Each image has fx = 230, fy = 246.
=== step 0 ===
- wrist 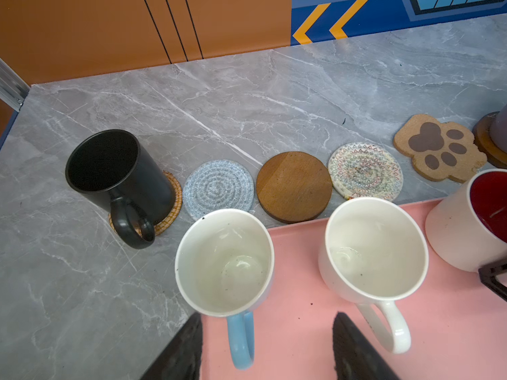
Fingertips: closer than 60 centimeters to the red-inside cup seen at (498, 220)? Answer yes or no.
yes
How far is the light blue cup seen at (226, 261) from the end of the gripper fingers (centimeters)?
19.7
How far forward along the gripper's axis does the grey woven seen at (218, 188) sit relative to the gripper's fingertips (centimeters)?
24.4
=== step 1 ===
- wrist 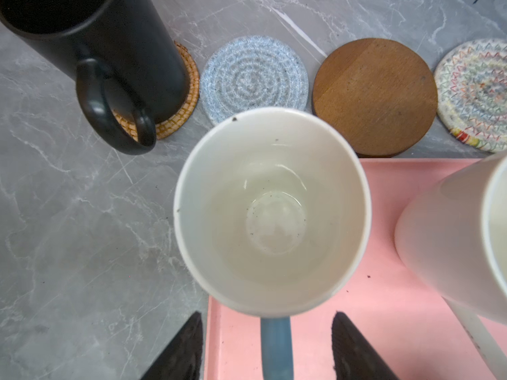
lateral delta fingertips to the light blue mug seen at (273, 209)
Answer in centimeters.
right by 0.6
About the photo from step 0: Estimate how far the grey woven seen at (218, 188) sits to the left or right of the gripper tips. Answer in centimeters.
left by 7.0
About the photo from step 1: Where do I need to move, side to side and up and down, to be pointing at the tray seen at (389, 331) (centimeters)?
right by 9.6, down by 7.9
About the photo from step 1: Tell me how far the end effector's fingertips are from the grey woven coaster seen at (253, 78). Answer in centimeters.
20.1
